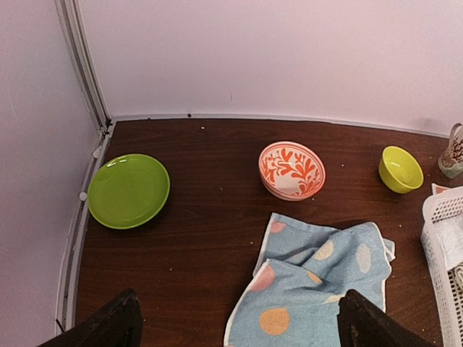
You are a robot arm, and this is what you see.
A hand reaching in from which edge of the photo is more likely to knock the green plate at 129,189, right or left?
=> left
If you stood in front of the camera looking at it, would the green plate at 129,189 be on your left?
=> no
Suppose you stand behind the camera facing the same way. Which shoulder, left or right, is the light blue dotted towel at 307,267 closer to?
=> right
